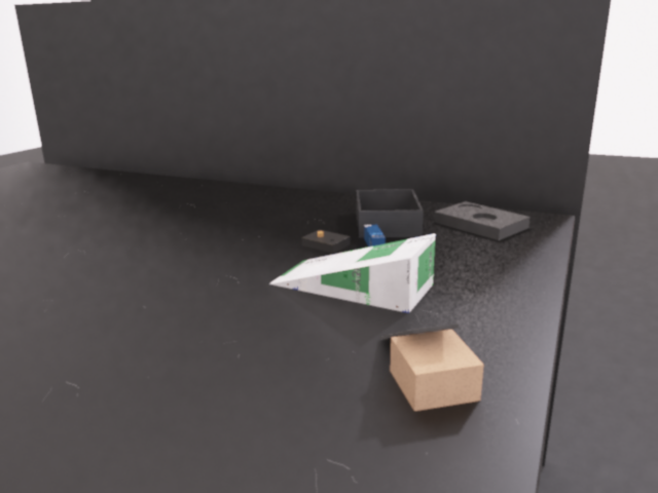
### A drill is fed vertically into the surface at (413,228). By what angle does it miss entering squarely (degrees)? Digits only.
90

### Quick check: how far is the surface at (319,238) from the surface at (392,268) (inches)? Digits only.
9.8

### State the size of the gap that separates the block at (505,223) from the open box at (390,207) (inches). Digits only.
1.3

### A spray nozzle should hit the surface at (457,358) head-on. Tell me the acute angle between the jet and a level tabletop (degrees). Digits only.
90

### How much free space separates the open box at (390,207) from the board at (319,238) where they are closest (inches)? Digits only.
1.4

